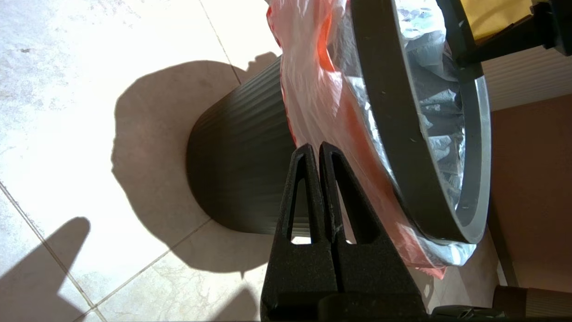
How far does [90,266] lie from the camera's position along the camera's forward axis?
1.002 ft

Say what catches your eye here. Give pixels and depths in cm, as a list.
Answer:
- bin (238, 181): 30.5 cm

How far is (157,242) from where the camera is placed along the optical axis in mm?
352

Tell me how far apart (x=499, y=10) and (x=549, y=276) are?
1.007 m

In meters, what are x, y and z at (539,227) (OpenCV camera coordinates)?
(0.883, 0.231, 1.017)

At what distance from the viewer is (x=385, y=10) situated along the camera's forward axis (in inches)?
5.05

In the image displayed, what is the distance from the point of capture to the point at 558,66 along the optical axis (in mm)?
642

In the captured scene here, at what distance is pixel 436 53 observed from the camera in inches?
12.20

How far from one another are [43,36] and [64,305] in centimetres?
26.9

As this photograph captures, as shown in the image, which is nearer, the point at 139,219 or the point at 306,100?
the point at 306,100

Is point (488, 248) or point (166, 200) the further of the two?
point (488, 248)

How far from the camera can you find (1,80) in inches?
11.14

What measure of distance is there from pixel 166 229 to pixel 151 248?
2.7 cm

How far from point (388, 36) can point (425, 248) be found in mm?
104

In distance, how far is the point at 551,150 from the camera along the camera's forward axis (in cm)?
90.2

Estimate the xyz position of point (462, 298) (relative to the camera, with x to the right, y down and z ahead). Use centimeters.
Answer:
(54.6, 42.4, 90.4)

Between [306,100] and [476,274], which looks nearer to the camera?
[306,100]

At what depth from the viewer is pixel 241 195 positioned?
311mm
